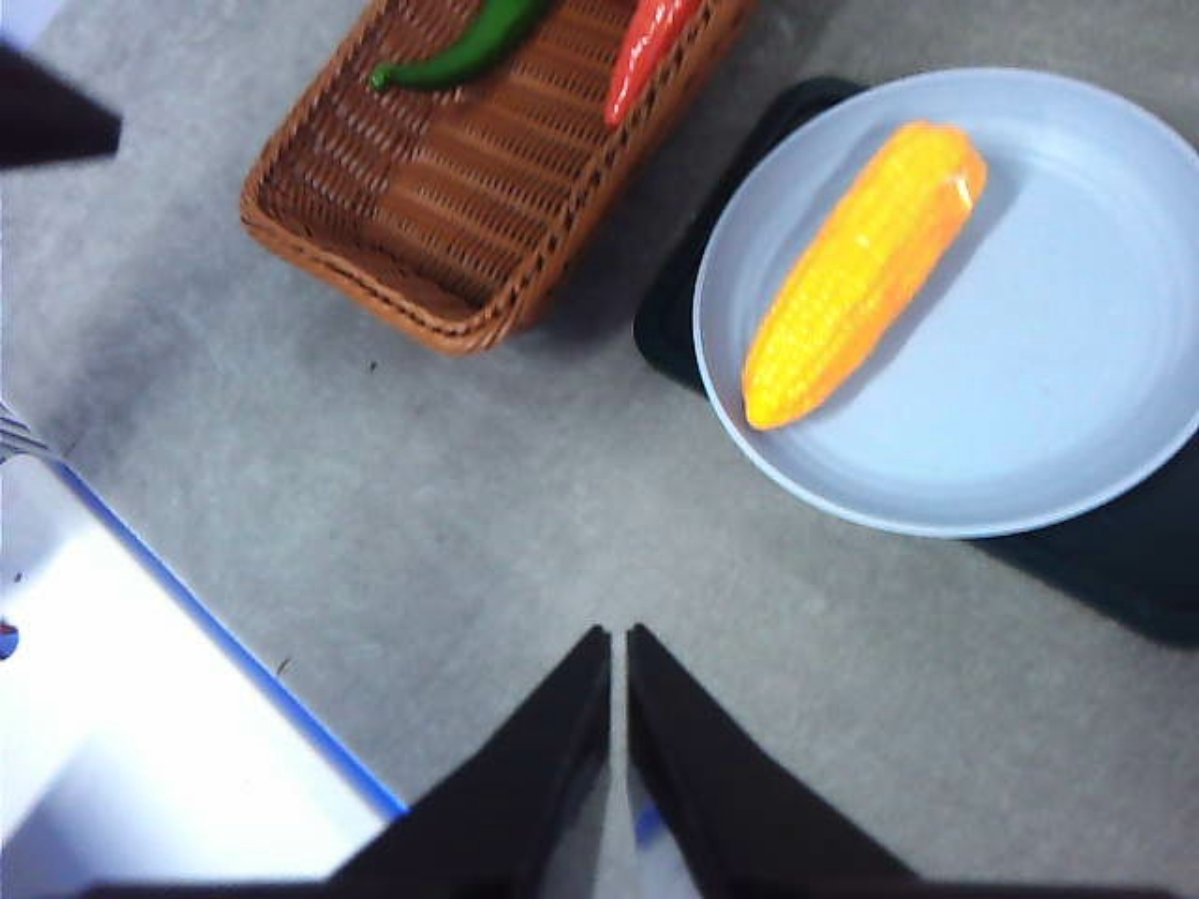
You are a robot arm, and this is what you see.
### Tell me if the corn located at (875,251) would slide into a 3.5 inches opening without touching the sides. Reply YES or NO.
YES.

### What distance separates the corn located at (875,251) from the camera?
12.6 inches.

### Using depth, how far is the black tray located at (1121,557) from the plate located at (1031,388)?
2.7 inches.

### Give an estimate of the distance between the corn located at (875,251) and the green vegetable located at (484,55).
9.9 inches.

### Determine whether the green vegetable located at (484,55) or the black tray located at (1121,557) is closer to the camera.
The black tray.

